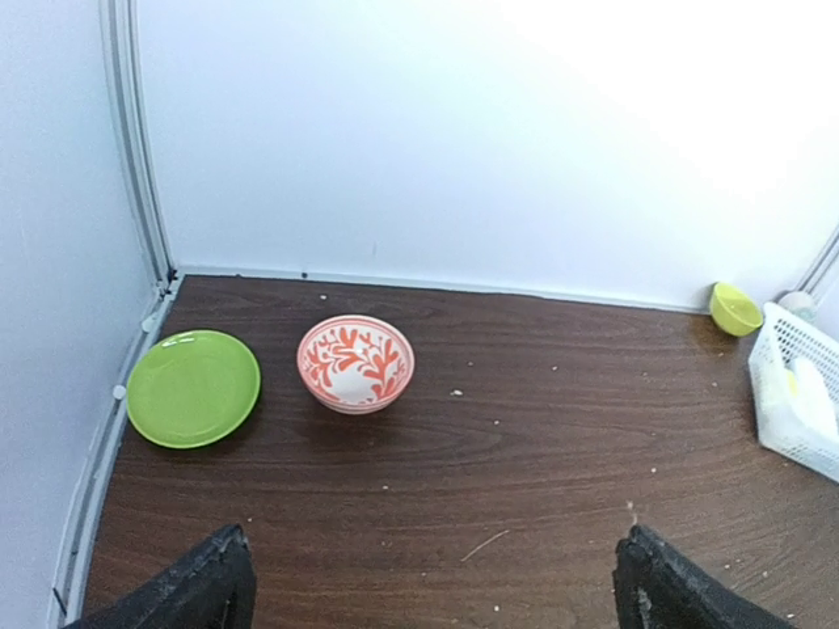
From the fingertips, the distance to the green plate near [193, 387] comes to 42.0 cm.
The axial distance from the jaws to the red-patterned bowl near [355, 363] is 35.2 cm.
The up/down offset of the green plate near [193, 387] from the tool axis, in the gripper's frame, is 14.7 cm down.
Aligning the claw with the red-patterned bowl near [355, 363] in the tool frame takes 8.6 cm left and 14.4 cm down.
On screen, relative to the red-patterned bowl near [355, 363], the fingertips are lower.
